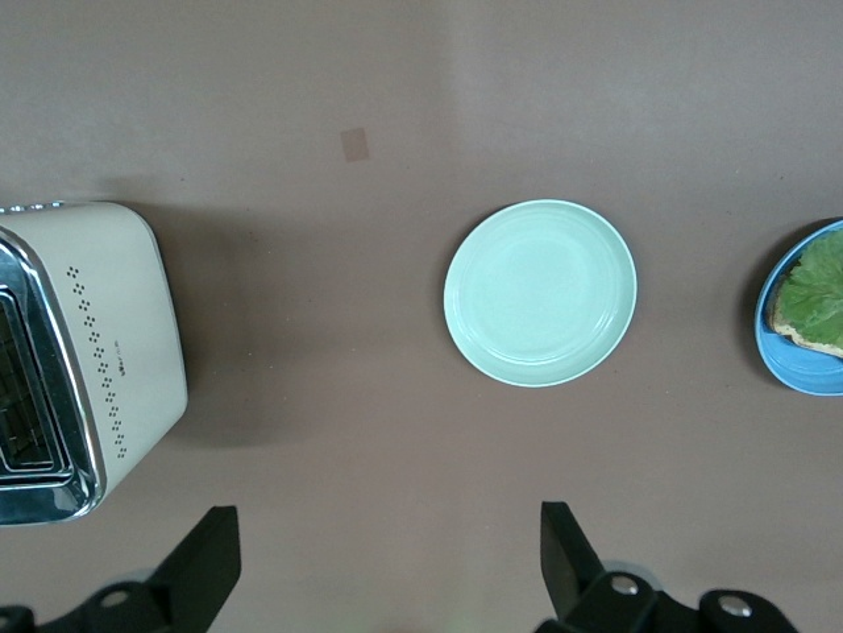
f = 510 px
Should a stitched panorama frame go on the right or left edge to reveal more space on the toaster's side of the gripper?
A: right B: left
B
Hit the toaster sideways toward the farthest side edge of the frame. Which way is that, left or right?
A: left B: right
B
